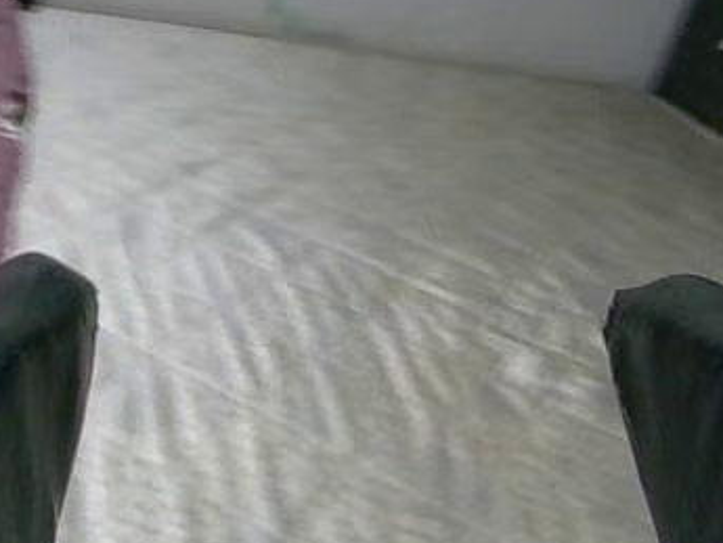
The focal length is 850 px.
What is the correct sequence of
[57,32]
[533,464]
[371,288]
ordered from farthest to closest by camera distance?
[57,32], [371,288], [533,464]

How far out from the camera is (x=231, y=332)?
2.297ft

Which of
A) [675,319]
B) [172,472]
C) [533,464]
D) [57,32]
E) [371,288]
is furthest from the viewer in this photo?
[57,32]

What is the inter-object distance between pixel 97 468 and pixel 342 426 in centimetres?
18.6

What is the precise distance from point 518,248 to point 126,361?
20.00 inches

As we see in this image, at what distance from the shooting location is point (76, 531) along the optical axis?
0.490 metres

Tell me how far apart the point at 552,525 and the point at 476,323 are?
0.803ft

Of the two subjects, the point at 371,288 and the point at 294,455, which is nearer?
the point at 294,455

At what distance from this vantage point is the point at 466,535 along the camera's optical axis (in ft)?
1.903

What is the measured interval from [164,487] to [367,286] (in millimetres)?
336

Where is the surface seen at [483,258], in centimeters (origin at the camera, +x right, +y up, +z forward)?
(13.0, 1.3, 94.2)

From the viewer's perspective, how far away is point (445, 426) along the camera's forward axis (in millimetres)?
673

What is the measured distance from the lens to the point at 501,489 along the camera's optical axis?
24.78 inches

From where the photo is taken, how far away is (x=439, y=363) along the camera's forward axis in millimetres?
745

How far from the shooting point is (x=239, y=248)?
0.819 m

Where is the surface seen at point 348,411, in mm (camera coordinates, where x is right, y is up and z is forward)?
(-11, -107, 655)

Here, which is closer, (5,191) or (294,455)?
(294,455)

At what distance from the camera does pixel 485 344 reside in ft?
2.599

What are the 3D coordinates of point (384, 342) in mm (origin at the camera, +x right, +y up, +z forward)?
(19, -62, 750)

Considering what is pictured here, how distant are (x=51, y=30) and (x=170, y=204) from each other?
0.505 meters

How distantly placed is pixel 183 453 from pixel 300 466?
3.21 inches

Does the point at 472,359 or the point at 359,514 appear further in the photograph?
the point at 472,359

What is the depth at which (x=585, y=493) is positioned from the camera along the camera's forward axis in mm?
653
